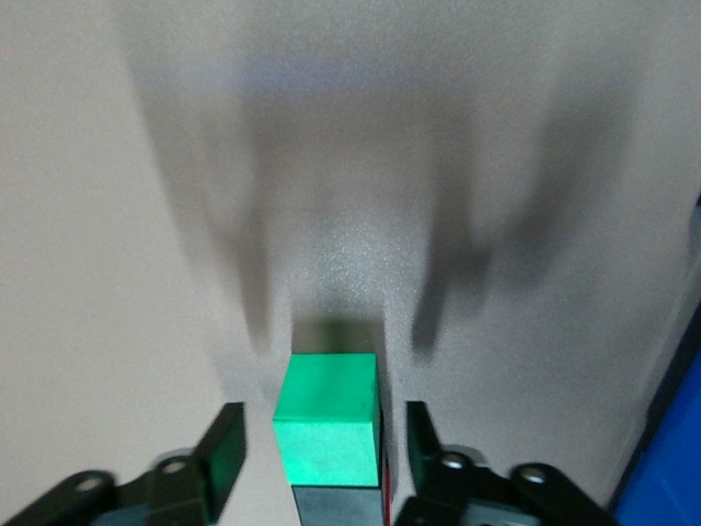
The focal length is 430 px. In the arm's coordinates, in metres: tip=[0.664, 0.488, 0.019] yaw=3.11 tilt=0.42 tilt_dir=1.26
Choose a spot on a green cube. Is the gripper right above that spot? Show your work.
Green cube: pixel (326, 413)
Going straight down, the gripper lands at: (325, 419)
Offset right in the image: about 0.002 m
Offset up in the image: about 0.016 m
Image right, in the arm's axes = (cos(yaw), sin(yaw)) = (cos(3.11), sin(3.11)) = (-1.000, 0.032)
Image up, in the arm's axes = (-sin(yaw), cos(yaw)) = (-0.032, -1.000)
Move = offset right * image right + offset up * image up = 0.002 * (-1.000, 0.032) + 0.016 * (-0.032, -1.000) = (-0.003, -0.016) m
Goal = tip + move = (0.664, 0.488) + (-0.003, -0.016) = (0.661, 0.472) m
Distance to move = sqrt((-0.003)^2 + (-0.016)^2) = 0.016 m
Lined up (within 0.02 m)? 0.016 < 0.02, so yes
